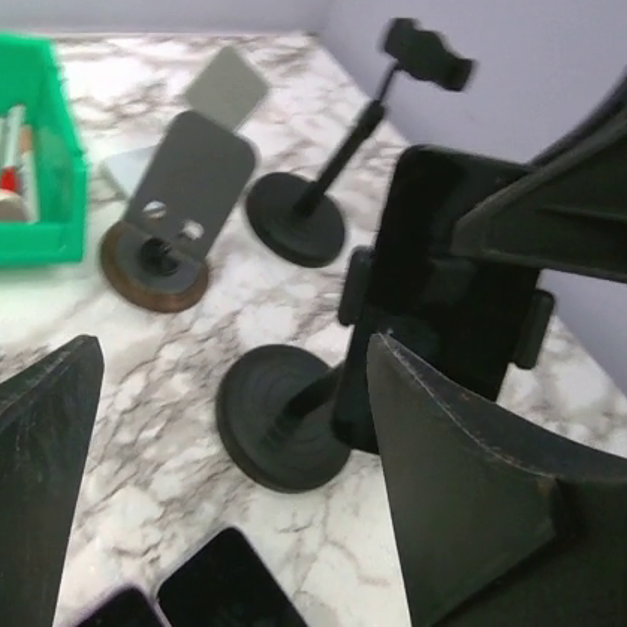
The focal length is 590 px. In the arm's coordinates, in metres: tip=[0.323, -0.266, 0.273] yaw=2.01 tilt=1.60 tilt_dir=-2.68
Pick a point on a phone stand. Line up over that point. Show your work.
Phone stand: at (154, 252)
Where the gripper would land: (50, 589)
Error right in the image ≈ 0.020 m
Error up in the image ≈ 0.242 m
Image right, in the arm's axes = (cos(yaw), sin(yaw)) = (cos(2.01), sin(2.01)) = (-0.425, 0.905)
Image up, in the arm's axes = (-sin(yaw), cos(yaw)) = (-0.905, -0.425)
Move = error right × image right + error up × image up = 0.020 × (-0.425, 0.905) + 0.242 × (-0.905, -0.425) = (-0.228, -0.085) m
Target = tip + move = (0.323, -0.266) + (-0.228, -0.085) = (0.095, -0.351) m
Distance to move = √((-0.228)² + (-0.085)²) = 0.243 m
Already lined up (within 0.02 m)? 0.243 ≥ 0.02, so no
